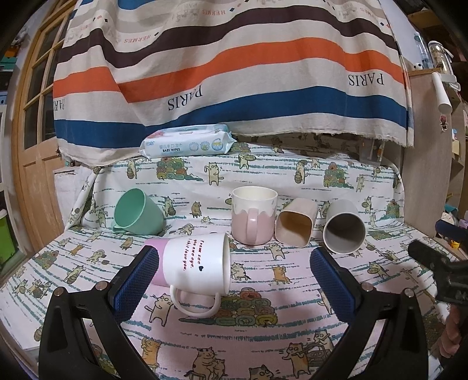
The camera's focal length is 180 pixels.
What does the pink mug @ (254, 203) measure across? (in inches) approximately 3.0 inches
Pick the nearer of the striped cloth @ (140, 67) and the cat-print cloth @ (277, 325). the cat-print cloth
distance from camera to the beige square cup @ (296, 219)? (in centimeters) approximately 36.9 centimeters
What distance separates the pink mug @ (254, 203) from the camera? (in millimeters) approximately 291 millimeters
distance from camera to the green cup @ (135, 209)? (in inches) approximately 14.1 inches
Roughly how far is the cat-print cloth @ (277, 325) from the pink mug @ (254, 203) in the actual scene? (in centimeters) approximately 18.7 centimeters
